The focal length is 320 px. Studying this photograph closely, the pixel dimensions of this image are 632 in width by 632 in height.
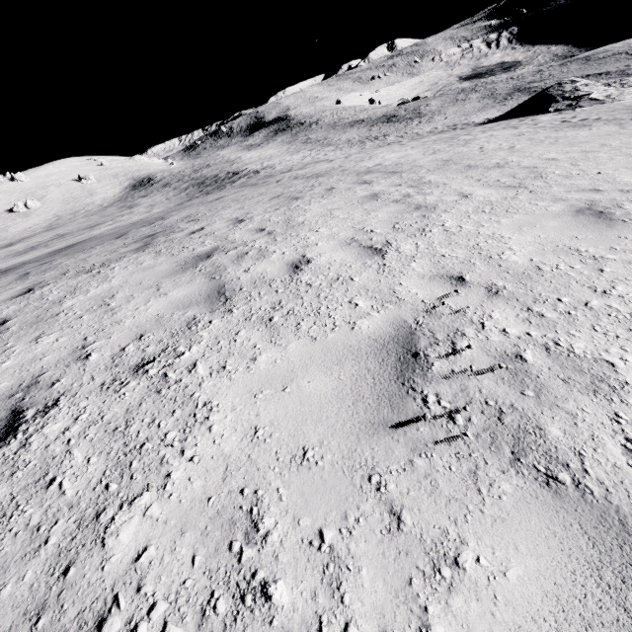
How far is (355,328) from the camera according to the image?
2871mm

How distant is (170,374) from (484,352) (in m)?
2.54

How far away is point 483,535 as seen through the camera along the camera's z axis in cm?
137

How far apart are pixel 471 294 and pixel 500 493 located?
1.99 m

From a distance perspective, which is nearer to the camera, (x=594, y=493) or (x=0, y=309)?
(x=594, y=493)

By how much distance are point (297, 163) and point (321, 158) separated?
3.01 meters

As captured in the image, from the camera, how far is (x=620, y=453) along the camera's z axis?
1.58 meters

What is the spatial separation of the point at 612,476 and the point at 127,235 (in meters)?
11.5

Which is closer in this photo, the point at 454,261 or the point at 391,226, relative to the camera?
the point at 454,261

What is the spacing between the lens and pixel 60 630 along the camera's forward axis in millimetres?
1317

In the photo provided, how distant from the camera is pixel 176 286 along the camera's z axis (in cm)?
441

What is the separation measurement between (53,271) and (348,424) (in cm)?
782

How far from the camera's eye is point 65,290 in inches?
199

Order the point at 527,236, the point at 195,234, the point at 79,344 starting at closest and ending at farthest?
the point at 79,344 → the point at 527,236 → the point at 195,234

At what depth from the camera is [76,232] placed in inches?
1575

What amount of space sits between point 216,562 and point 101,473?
102 centimetres

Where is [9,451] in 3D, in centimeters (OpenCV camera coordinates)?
(-218, 96, 224)

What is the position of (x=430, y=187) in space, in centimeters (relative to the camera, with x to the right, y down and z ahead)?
(275, -311, 762)

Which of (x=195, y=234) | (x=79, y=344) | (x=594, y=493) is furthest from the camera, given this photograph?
(x=195, y=234)

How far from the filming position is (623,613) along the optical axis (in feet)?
3.65

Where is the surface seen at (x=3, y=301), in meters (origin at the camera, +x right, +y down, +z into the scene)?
(-5.09, -0.23, 5.14)

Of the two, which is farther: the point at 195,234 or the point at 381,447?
the point at 195,234

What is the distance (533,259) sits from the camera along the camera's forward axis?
352cm
